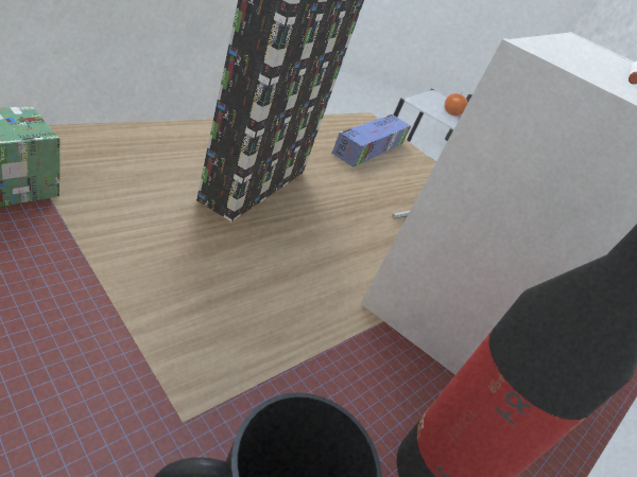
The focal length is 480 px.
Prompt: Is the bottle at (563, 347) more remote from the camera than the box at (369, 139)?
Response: Nope.

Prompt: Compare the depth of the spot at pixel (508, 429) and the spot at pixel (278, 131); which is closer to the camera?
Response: The spot at pixel (508, 429) sits closer.

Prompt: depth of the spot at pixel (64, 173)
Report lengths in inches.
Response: The spot at pixel (64, 173) sits about 21.3 in away.

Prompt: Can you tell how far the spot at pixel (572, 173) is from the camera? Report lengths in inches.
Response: It's 14.2 in away.

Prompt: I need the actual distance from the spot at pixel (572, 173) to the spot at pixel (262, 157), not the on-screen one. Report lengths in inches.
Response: ~12.7 in

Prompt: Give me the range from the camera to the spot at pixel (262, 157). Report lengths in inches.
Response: 21.5 in.

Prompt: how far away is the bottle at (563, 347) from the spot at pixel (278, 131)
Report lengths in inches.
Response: Estimated: 15.2 in.

